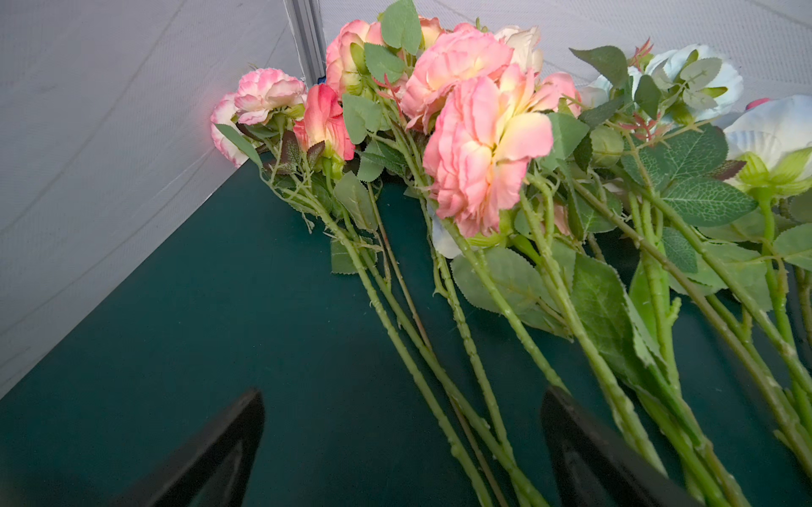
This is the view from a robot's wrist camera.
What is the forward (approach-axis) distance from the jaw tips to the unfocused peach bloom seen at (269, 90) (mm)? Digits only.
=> 220
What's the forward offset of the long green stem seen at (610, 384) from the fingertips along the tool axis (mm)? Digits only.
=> 15
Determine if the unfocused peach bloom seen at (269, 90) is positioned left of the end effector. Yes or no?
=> Yes
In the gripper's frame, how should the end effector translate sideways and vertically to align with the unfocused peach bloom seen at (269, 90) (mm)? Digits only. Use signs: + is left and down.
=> (117, -89)
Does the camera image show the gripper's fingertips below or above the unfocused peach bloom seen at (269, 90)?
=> Below
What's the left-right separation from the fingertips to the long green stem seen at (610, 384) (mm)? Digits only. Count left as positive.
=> -83
